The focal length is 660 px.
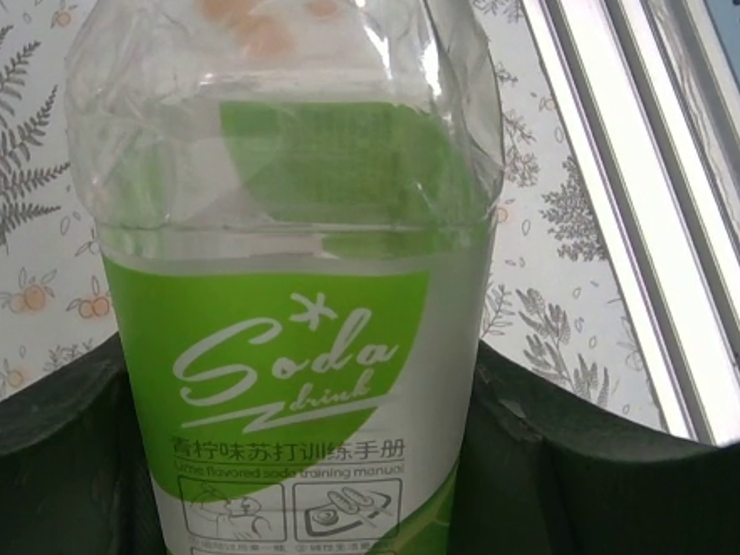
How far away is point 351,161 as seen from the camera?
0.07 m

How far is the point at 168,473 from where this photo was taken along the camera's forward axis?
9.4 cm

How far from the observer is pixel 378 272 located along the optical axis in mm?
76

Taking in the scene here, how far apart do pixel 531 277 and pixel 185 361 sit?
277mm

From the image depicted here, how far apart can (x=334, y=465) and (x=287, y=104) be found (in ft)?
0.16

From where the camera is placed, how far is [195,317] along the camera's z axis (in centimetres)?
7.8

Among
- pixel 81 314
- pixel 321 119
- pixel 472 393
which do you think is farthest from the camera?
pixel 81 314

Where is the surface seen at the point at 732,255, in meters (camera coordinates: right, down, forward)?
(0.177, -0.012, 0.342)

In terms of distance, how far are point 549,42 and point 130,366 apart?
1.039 ft

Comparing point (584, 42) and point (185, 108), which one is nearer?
point (185, 108)

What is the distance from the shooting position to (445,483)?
102 mm

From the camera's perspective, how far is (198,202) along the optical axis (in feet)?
0.24

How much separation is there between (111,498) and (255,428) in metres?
0.02

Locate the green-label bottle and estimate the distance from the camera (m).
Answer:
[296,331], 0.079 m

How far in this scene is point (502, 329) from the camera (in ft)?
1.10

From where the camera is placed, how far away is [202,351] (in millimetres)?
80

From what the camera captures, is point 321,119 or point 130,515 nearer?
point 321,119

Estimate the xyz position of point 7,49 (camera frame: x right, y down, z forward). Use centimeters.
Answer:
(-20.3, -12.8, 34.0)
